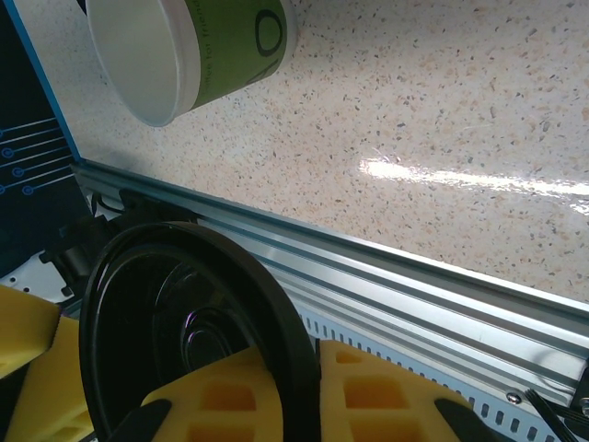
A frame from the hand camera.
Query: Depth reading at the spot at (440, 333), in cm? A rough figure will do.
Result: The depth is 29 centimetres.
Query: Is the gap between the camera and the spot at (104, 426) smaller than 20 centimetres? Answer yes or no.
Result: Yes.
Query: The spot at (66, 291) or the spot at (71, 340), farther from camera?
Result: The spot at (66, 291) is farther.
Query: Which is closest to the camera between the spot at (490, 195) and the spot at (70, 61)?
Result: Closer: the spot at (490, 195)
